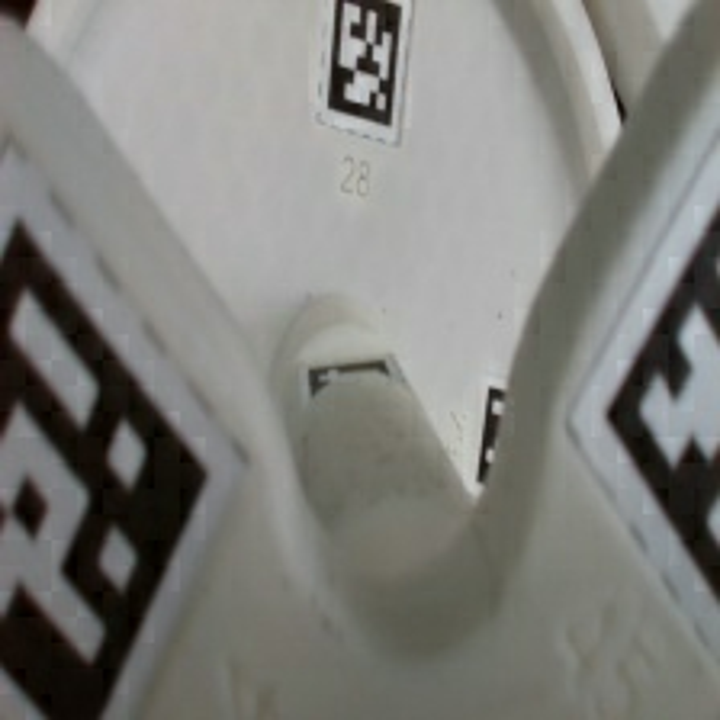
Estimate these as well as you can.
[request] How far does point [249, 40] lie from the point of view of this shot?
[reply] 0.125 meters.
